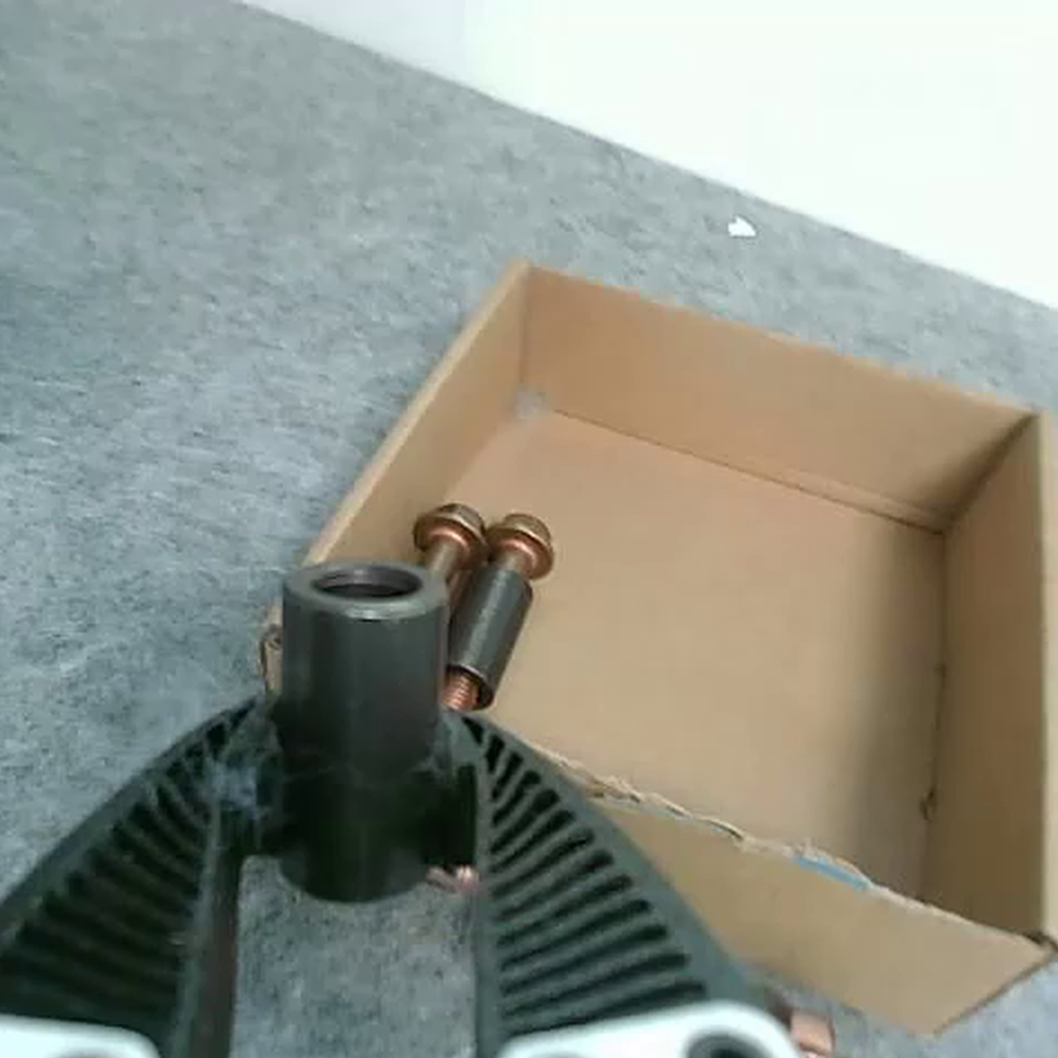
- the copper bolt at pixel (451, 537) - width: 1.9 centimeters.
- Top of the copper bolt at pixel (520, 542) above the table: 1.9 centimeters.
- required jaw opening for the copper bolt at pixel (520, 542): 1.7 centimeters.
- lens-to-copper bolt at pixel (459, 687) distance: 24.2 centimeters.
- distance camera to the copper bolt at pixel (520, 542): 27.0 centimeters.
